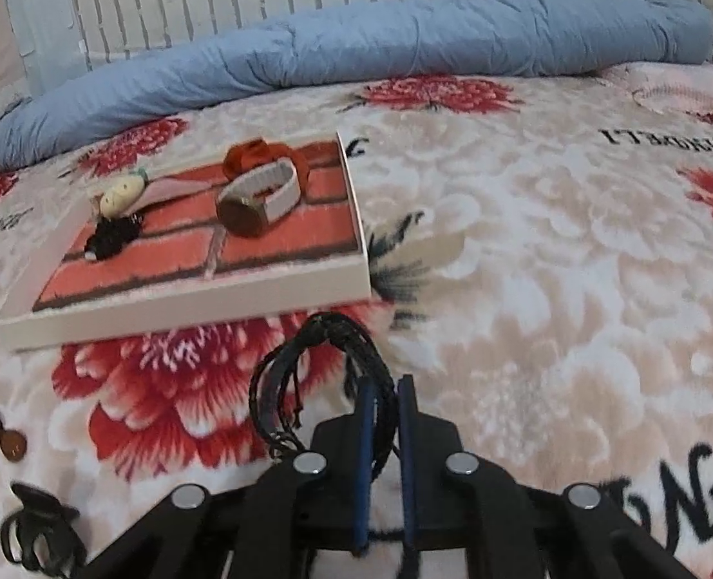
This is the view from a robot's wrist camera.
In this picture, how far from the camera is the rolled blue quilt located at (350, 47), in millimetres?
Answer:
Close to 668 mm.
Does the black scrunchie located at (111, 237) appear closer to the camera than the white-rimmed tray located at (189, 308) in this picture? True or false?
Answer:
false
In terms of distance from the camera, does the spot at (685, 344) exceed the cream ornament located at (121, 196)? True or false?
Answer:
false
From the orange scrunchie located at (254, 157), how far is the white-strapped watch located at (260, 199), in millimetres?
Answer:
The distance is about 73 mm.
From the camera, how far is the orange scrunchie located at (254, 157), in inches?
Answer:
It's about 13.9 in away.
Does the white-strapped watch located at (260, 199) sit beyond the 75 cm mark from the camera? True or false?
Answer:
false
